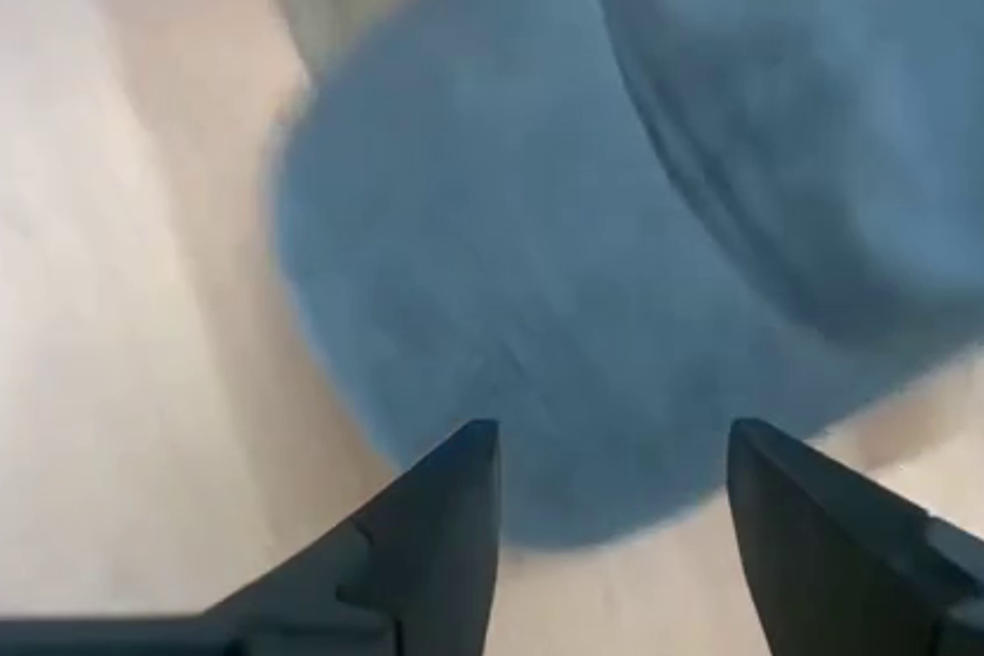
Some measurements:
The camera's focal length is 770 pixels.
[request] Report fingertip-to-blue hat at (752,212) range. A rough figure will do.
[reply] Approximately 0.05 m.
